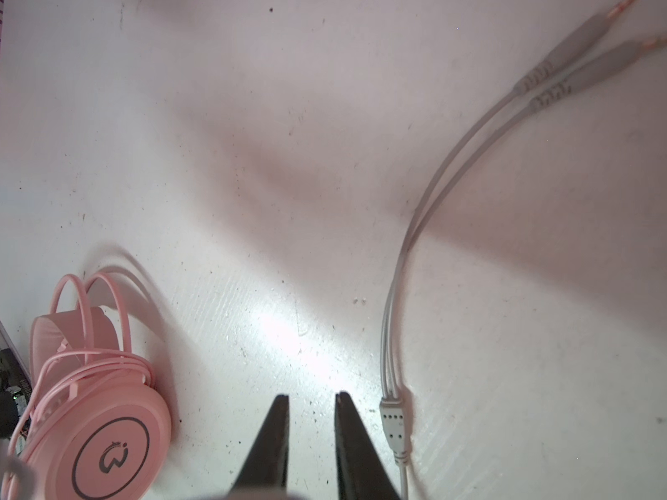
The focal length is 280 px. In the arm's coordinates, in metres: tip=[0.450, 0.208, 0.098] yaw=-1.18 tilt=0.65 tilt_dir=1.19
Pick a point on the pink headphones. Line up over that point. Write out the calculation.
Pink headphones: at (109, 450)
Spot straight below the gripper: (375, 334)
Gap right in the image ~ -0.195 m
Gap up in the image ~ -0.100 m
Image right, in the arm's axes = (cos(yaw), sin(yaw)) = (cos(-1.18), sin(-1.18)) = (0.381, -0.925)
Image up, in the arm's axes = (-sin(yaw), cos(yaw)) = (0.925, 0.381)
Move = gap right * image right + gap up * image up = -0.195 * (0.381, -0.925) + (-0.100) * (0.925, 0.381) = (-0.167, 0.142) m
New position = tip + move = (0.450, 0.208) + (-0.167, 0.142) = (0.283, 0.350) m
Length of the move = sqrt((-0.167)**2 + 0.142**2) = 0.219 m
Lined up before moving (within 0.02 m)? 0.219 >= 0.02, so no
